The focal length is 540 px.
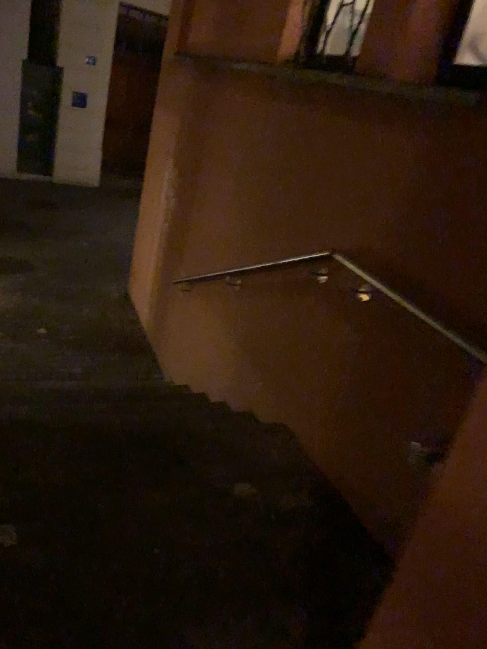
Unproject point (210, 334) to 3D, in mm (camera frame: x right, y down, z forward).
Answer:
(-209, 112, 3523)

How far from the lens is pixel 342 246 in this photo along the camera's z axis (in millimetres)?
2234

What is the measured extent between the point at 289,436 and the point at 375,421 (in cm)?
63

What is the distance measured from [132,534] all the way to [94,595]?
26 centimetres

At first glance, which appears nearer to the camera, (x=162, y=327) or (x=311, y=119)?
(x=311, y=119)

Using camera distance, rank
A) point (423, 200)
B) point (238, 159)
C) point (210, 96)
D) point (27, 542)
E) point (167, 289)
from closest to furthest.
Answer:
point (27, 542) < point (423, 200) < point (238, 159) < point (210, 96) < point (167, 289)

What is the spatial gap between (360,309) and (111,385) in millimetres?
2081

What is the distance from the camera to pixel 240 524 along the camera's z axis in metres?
1.89

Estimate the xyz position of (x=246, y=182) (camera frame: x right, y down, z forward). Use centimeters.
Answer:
(2, -79, 317)

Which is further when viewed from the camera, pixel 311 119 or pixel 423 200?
pixel 311 119

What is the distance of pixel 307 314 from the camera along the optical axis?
2.45 meters

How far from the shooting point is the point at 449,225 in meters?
1.69

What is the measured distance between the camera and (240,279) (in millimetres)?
3115

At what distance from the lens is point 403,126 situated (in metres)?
1.92

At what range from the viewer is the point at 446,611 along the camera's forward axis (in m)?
0.81

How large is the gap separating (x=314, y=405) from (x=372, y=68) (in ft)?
4.78

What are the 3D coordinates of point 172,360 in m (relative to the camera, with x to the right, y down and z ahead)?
(-0.55, 0.33, 4.20)

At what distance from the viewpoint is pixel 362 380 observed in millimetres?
2037

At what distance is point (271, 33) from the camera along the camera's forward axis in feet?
10.9

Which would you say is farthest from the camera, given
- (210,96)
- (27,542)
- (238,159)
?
(210,96)

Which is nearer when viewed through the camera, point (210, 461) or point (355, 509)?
point (355, 509)

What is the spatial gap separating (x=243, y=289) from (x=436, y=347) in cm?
155

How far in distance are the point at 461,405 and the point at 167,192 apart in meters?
3.94
